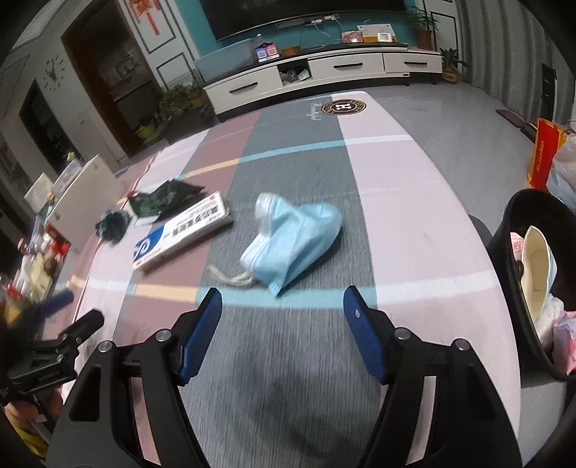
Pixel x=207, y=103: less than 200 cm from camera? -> yes
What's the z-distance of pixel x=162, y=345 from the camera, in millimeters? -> Its depth is about 66 mm.
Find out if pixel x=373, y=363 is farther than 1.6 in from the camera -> yes
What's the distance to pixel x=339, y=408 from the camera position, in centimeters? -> That's 10.6 cm.
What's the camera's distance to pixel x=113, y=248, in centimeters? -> It's roughly 28.3 cm from the lens.
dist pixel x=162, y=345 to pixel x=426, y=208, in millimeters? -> roughly 219 mm
